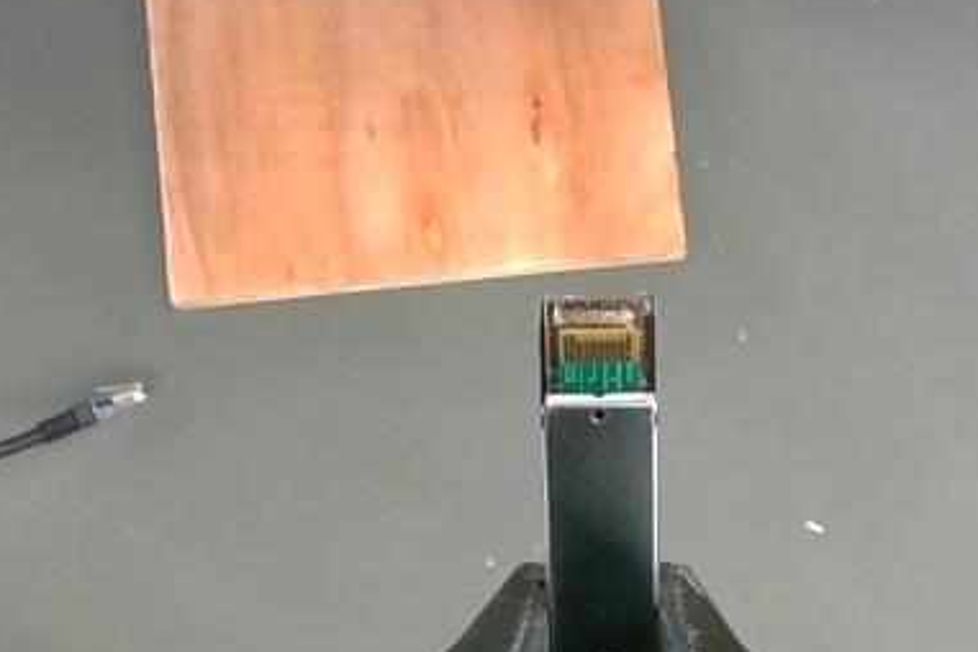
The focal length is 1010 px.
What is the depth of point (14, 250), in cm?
43.3
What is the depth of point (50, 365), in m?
0.43
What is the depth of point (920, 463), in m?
0.45
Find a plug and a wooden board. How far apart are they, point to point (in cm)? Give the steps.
Plug: at (601, 473), depth ≈ 12.4 cm
Wooden board: at (406, 62), depth ≈ 43.3 cm
Offset in the image plane ≈ 19.3 cm
Depth offset = 43.3 - 12.4 = 30.9 cm
Total distance = √(offset in the image plane² + depth offset²) = √(19.3² + 30.9²) = 36.4 cm
